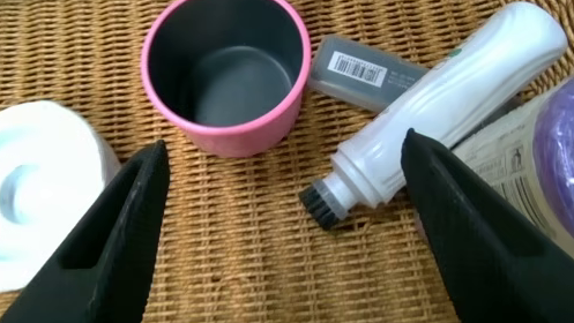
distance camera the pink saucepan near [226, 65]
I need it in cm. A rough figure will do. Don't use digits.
Twenty-three centimetres.

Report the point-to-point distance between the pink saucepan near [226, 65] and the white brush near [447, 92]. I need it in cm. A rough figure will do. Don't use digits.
Thirteen centimetres.

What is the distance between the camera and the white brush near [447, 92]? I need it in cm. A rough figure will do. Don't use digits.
Nineteen centimetres.

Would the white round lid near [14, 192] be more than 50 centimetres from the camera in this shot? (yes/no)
No.

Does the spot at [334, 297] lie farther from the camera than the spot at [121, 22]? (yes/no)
No.

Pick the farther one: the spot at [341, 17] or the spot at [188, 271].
The spot at [341, 17].

